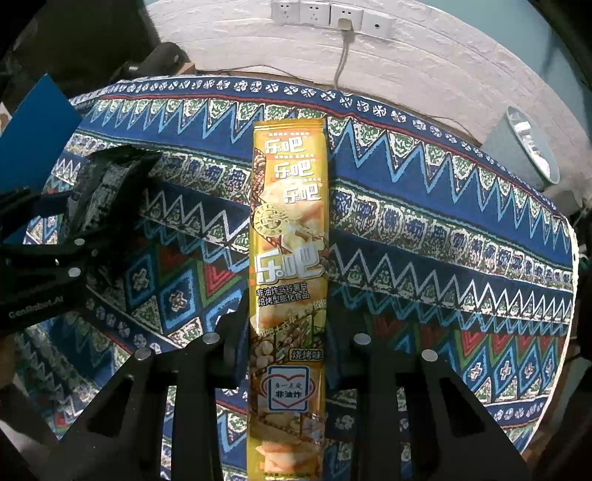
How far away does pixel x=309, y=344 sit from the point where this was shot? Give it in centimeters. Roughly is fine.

roughly 9 centimeters

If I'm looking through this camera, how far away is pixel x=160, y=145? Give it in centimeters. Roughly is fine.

roughly 16 centimeters

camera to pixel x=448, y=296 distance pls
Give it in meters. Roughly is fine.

roughly 0.12 meters

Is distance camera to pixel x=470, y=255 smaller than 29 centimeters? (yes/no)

yes

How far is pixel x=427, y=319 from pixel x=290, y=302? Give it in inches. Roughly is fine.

roughly 4 inches

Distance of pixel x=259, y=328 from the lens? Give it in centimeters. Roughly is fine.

roughly 9 centimeters

